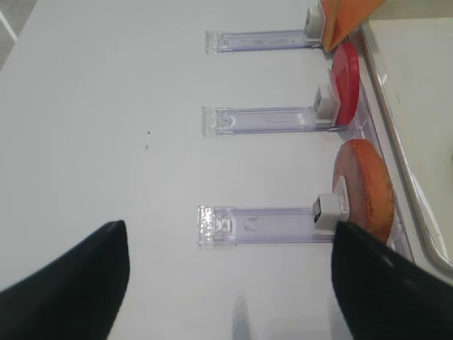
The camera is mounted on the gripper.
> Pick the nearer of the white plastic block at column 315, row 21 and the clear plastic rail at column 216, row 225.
clear plastic rail
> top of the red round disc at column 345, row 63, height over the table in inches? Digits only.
3.1
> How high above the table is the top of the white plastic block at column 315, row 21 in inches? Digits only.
1.7
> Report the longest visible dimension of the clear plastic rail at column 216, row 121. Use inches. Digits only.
5.7
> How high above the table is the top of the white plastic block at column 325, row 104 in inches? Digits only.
1.7
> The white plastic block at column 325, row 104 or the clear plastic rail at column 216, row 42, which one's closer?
white plastic block
